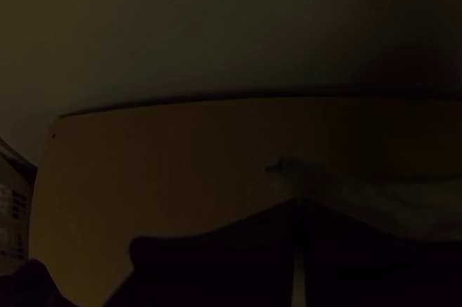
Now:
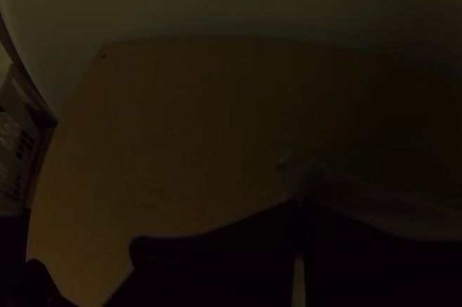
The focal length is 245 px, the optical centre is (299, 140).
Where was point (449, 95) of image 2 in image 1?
[449, 134]
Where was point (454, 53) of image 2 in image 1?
[454, 71]
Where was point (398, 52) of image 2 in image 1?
[382, 82]
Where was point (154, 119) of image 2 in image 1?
[105, 224]
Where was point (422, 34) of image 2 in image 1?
[412, 57]
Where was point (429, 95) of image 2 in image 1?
[424, 141]
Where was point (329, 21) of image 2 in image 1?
[281, 62]
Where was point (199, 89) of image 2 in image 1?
[139, 184]
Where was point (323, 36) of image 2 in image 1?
[279, 80]
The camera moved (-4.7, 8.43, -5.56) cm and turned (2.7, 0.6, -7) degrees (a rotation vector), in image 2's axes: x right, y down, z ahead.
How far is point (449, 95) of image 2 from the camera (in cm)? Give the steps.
In image 1: (449, 134)
Lens distortion: too large to triangulate
Estimated depth ≈ 28.2 cm
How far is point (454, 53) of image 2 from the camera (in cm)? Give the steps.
In image 1: (454, 71)
Lens distortion: too large to triangulate
Estimated depth ≈ 29.3 cm
